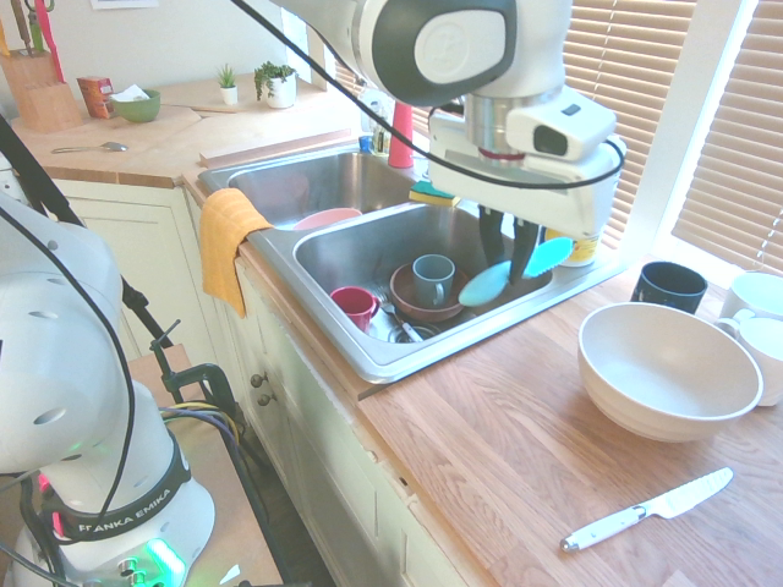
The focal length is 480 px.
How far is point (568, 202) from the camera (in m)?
0.43
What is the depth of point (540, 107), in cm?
39.7
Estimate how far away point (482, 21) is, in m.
0.33
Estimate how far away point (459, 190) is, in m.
0.52
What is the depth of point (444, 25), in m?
0.33
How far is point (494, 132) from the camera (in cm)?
41.8
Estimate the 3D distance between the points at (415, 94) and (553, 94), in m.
0.12
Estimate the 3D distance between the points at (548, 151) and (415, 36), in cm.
14.7
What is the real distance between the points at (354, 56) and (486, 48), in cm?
11.0
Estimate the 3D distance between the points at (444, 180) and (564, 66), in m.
0.17
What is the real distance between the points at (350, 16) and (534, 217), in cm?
23.9
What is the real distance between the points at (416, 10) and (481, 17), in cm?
4.6
